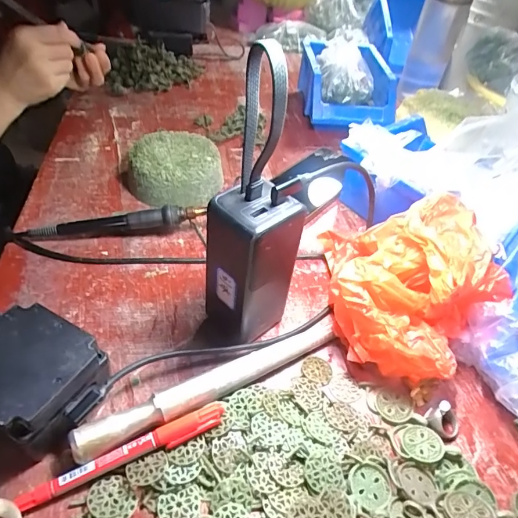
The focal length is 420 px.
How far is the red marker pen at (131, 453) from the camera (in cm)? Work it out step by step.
Edge pixels: (18, 509), (224, 410)
Physical size across the view ~ 15.0 cm
Size in the image = sqrt((224 - 18)**2 + (509 - 410)**2) = 229 px
Distance = focal length * physical size / size in the image = 420 * 15.0 / 229 = 27.5 cm
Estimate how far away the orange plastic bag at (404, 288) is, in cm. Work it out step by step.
Edge pixels: (335, 330), (505, 271)
Physical size across the view ~ 15.5 cm
Size in the image = sqrt((505 - 335)**2 + (330 - 271)**2) = 180 px
Distance = focal length * physical size / size in the image = 420 * 15.5 / 180 = 36.2 cm
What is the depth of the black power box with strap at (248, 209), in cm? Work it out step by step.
Edge pixels: (280, 44), (217, 325)
Physical size across the view ~ 20.4 cm
Size in the image = sqrt((280 - 217)**2 + (325 - 44)**2) = 288 px
Distance = focal length * physical size / size in the image = 420 * 20.4 / 288 = 29.8 cm
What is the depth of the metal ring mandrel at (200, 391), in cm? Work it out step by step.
Edge pixels: (71, 450), (332, 324)
Physical size across the view ~ 22.0 cm
Size in the image = sqrt((332 - 71)**2 + (450 - 324)**2) = 290 px
Distance = focal length * physical size / size in the image = 420 * 22.0 / 290 = 31.9 cm
